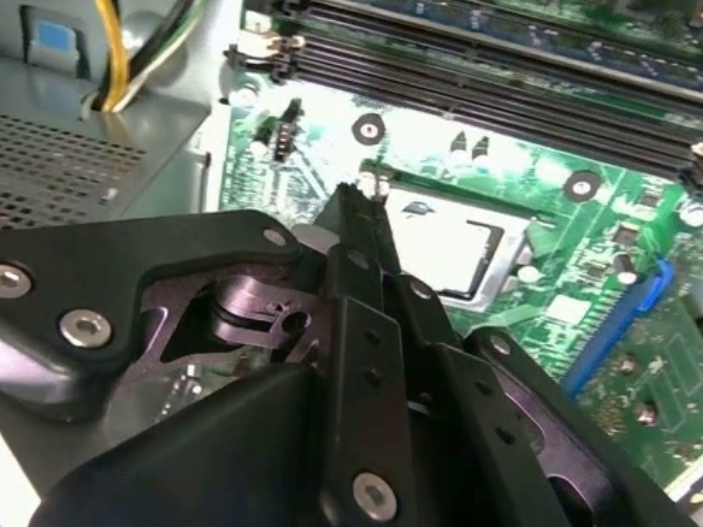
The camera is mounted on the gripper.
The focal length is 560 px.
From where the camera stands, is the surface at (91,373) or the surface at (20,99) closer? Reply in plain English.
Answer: Of the surface at (20,99) and the surface at (91,373), the one nearer the lens is the surface at (91,373).
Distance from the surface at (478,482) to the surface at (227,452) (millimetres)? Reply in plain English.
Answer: The surface at (227,452) and the surface at (478,482) sit about 35 millimetres from each other.
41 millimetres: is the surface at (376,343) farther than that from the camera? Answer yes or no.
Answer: Yes
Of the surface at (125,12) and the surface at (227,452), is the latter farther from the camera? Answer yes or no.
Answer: No
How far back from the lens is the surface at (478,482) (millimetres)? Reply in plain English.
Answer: In camera coordinates, the surface at (478,482) has a depth of 78 millimetres.
